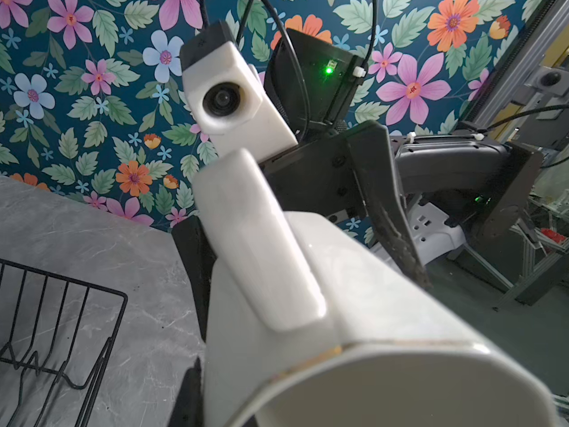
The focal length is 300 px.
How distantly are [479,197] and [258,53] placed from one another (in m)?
0.433

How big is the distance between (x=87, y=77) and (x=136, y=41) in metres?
0.128

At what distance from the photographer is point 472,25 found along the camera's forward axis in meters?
0.661

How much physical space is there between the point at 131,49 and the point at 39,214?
1.194ft

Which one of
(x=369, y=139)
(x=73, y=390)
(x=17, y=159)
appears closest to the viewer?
(x=369, y=139)

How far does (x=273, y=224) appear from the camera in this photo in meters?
0.068

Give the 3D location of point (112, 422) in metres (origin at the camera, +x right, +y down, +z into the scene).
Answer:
(-0.211, 0.242, 0.332)

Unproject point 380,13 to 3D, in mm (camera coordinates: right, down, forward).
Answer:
(168, -350, 616)

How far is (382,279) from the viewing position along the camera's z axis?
80mm

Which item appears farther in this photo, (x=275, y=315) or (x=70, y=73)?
(x=70, y=73)

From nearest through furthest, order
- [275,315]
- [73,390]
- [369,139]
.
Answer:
1. [275,315]
2. [369,139]
3. [73,390]

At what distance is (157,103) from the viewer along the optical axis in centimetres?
60.3

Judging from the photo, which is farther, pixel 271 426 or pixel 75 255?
pixel 75 255

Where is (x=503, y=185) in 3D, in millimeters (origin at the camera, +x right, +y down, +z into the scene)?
(249, -31, 426)

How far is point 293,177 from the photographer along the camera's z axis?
7.71 inches

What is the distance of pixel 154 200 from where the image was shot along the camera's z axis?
70.3 cm

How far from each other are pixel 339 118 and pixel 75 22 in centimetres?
56.4

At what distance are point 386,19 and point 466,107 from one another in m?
0.256

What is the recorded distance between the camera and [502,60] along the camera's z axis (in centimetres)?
70.5

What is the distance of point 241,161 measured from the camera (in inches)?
2.74

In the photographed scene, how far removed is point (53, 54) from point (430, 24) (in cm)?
73.6

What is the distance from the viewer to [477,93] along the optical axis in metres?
0.727
